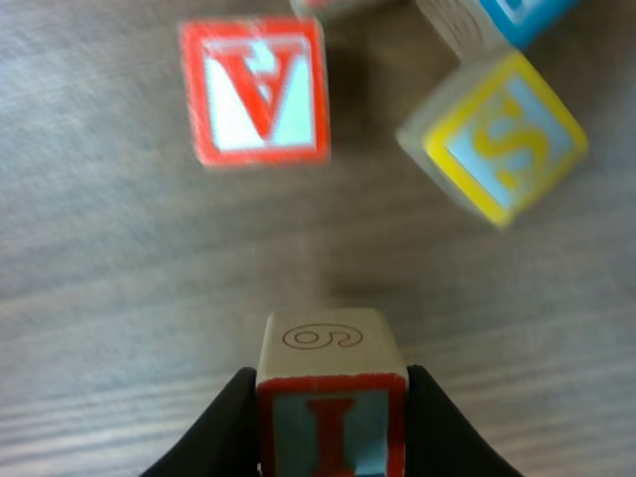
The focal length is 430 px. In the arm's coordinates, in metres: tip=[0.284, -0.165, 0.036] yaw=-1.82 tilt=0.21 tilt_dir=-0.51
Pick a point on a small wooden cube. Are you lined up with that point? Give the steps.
Small wooden cube: pixel (494, 138)
Where the gripper would land: (327, 391)
Offset right in the image ≈ 0.039 m
Offset up in the image ≈ 0.054 m
Image right, in the arm's axes = (cos(yaw), sin(yaw)) = (cos(-1.82), sin(-1.82)) = (-0.247, -0.969)
Image up, in the arm's axes = (-sin(yaw), cos(yaw)) = (0.969, -0.247)
Move = offset right × image right + offset up × image up = 0.039 × (-0.247, -0.969) + 0.054 × (0.969, -0.247) = (0.043, -0.051) m
Goal = tip + move = (0.284, -0.165) + (0.043, -0.051) = (0.327, -0.216) m
Distance to move = √(0.043² + (-0.051)²) = 0.067 m
Lined up (within 0.02 m)? 0.067 ≥ 0.02, so no
